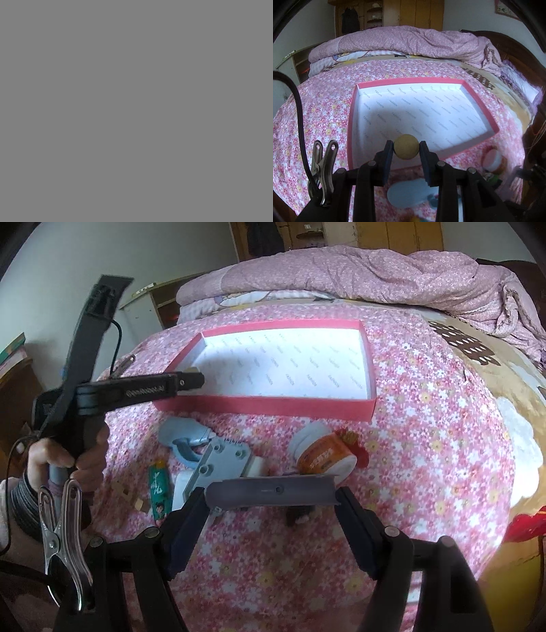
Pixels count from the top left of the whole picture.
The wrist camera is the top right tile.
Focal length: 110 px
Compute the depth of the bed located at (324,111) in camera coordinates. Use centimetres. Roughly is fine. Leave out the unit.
19
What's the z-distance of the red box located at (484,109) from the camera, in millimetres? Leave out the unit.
199
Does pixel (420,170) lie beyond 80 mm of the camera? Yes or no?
yes
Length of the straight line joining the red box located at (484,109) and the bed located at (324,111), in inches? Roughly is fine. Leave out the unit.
15
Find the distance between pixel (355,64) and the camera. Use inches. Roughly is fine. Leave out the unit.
16
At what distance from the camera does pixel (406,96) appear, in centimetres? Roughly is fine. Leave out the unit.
23
